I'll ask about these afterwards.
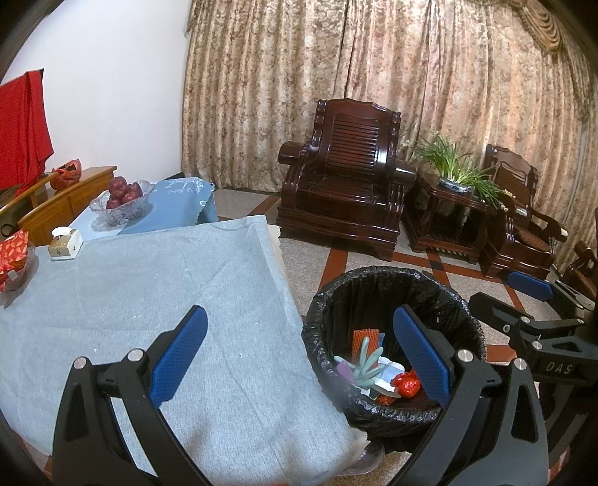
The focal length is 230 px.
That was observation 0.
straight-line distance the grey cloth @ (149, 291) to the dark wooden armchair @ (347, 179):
5.2 feet
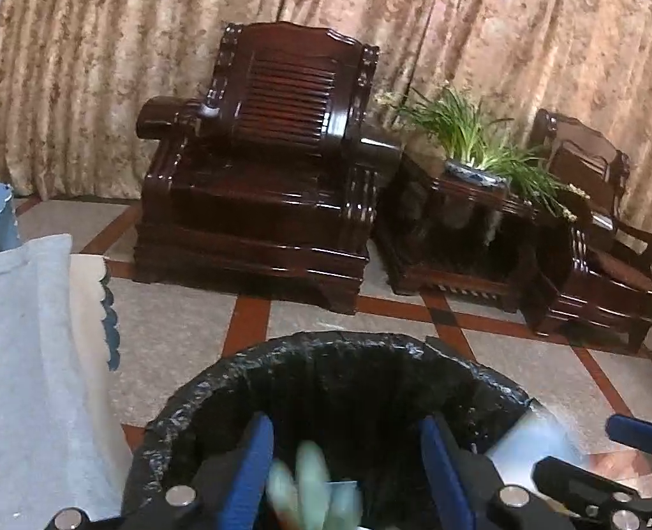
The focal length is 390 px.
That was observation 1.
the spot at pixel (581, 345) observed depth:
5.0 feet
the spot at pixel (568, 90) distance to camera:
5.7 feet
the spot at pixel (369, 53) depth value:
5.1 feet
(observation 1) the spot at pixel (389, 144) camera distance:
3.7 feet
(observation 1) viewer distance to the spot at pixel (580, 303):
4.7 feet
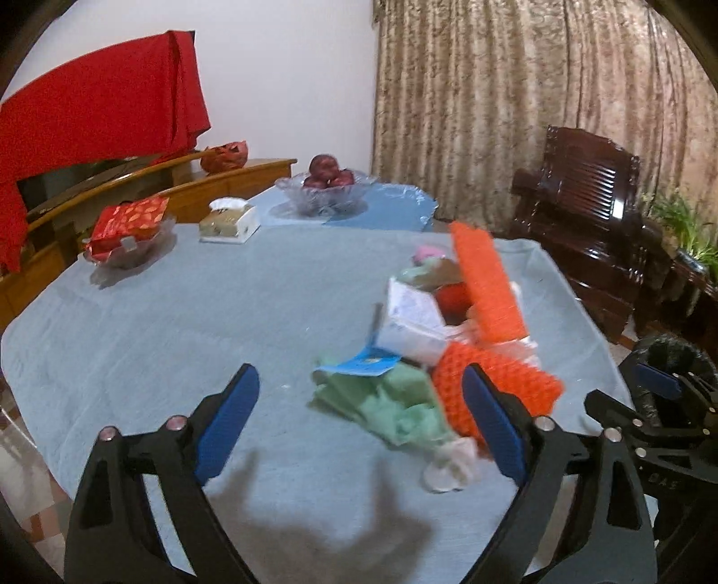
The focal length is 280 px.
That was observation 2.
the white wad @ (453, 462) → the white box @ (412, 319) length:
0.4 feet
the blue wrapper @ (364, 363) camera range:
0.7 feet
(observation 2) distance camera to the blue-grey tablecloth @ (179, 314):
1.1 feet
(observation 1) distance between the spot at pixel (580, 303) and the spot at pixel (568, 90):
4.1 feet
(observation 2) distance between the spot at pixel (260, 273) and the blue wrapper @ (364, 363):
0.9 feet
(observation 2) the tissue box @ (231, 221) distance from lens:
1.6 feet
